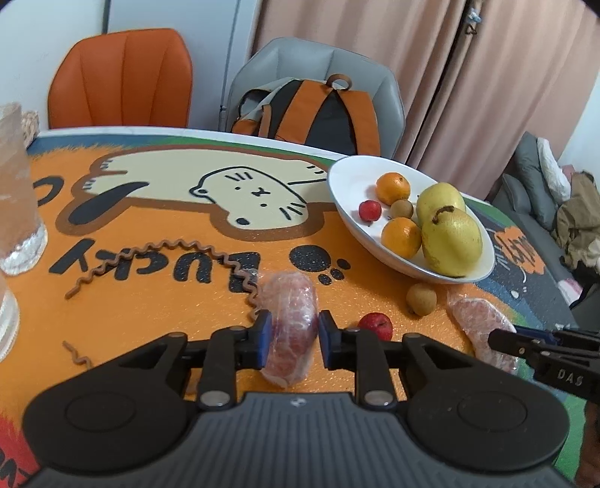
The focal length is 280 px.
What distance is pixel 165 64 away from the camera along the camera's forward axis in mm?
660

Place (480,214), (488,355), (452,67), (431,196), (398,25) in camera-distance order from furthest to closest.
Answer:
(452,67) → (398,25) → (480,214) → (431,196) → (488,355)

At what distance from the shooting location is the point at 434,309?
23.4cm

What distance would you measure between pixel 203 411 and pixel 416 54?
5.356 ft

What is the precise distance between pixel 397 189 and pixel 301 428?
303mm

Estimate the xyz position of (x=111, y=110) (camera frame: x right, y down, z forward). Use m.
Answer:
(-0.603, -0.451, 0.675)

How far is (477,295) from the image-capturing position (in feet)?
0.864

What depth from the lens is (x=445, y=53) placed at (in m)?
1.049

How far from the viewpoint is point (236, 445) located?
0.044 metres

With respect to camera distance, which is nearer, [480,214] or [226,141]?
[226,141]

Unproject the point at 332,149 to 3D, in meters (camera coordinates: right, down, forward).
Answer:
(0.081, -0.229, 0.609)

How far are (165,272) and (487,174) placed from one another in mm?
2158

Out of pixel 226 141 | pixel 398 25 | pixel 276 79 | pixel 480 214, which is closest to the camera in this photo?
pixel 226 141

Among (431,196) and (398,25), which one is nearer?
(431,196)

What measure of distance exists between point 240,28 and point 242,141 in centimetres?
66.3

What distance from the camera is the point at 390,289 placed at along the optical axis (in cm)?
24.0

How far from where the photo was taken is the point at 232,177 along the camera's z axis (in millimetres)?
309

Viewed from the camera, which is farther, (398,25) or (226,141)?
(398,25)

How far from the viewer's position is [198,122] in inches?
35.54

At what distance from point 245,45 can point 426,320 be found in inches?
37.97

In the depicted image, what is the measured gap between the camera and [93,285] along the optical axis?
6.72 inches

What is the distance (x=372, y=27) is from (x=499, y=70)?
832 mm

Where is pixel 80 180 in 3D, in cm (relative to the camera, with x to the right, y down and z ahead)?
(-25.6, -8.2, 24.9)
